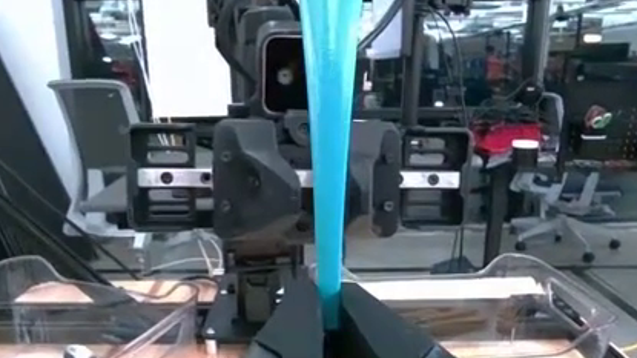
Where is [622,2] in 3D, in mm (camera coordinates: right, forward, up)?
(2006, 3455, 1160)

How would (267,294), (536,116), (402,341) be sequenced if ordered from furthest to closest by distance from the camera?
(536,116) > (267,294) > (402,341)

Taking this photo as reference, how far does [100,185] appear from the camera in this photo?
86.20 inches

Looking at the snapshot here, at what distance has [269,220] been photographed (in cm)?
21.4

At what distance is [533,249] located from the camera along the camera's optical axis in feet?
10.774

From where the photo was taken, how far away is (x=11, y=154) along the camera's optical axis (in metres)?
2.654

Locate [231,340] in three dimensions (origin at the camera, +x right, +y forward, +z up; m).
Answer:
(-0.099, 0.544, -0.182)

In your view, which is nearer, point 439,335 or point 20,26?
point 439,335

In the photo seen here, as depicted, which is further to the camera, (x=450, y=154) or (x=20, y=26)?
(x=20, y=26)

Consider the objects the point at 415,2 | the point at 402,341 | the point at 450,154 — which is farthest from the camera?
the point at 415,2

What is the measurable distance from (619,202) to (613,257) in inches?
20.08

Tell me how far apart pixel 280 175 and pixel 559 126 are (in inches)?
87.29

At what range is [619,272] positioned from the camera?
3029mm

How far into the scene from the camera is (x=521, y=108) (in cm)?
266.4

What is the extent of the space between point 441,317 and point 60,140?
10.279ft

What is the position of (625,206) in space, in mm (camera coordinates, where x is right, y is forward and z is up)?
(2120, 3519, -199)

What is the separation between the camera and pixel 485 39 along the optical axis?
3462 millimetres

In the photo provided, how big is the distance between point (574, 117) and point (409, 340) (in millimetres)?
2293

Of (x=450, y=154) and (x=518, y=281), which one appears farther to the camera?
(x=518, y=281)

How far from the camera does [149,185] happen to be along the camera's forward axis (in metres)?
0.259

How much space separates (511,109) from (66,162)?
8.810 feet

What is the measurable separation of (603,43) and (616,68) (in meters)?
1.683

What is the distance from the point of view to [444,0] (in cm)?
124.7
